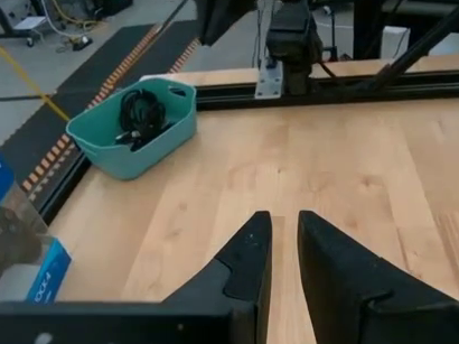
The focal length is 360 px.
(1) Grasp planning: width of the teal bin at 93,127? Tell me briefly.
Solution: From the image, the width of the teal bin at 93,127 is estimated at 8.4 in.
